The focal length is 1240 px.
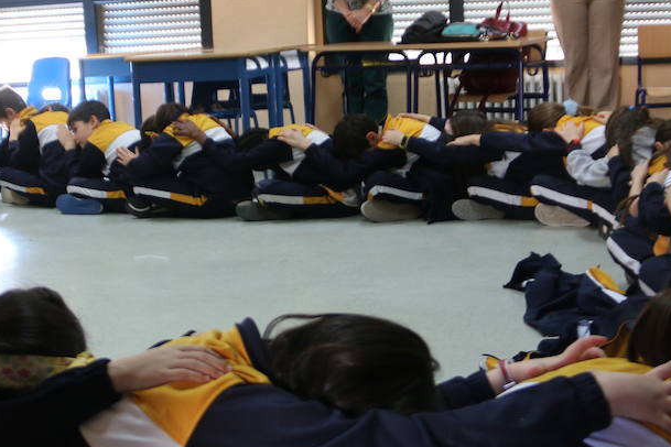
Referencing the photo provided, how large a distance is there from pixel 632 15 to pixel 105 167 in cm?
348

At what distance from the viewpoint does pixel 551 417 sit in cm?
131

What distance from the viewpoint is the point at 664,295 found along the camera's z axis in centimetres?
165

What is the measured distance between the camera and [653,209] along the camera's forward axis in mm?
3697

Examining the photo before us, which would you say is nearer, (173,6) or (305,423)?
(305,423)

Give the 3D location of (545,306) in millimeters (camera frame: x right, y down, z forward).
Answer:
(579, 230, 3492)

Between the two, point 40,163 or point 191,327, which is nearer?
point 191,327

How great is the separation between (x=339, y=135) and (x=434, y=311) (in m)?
1.92

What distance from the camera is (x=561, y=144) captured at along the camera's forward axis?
5.00 m

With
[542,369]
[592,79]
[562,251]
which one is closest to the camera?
[542,369]

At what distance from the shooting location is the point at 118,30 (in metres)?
8.32

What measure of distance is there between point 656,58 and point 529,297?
13.1ft

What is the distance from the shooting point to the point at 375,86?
24.2 ft

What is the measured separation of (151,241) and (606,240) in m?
1.80

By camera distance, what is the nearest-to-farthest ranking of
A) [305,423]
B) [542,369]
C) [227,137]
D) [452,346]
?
[305,423], [542,369], [452,346], [227,137]

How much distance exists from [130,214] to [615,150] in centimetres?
237

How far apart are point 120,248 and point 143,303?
108 cm

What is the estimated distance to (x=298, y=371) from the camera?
1.39 meters

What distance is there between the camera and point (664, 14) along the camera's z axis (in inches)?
301

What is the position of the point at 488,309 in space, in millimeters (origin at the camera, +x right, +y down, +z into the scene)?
(438, 250, 3624)

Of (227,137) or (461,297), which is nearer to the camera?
(461,297)

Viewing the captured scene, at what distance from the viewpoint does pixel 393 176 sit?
17.4 feet

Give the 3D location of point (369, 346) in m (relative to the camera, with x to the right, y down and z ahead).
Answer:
(0.04, 0.14, 1.38)
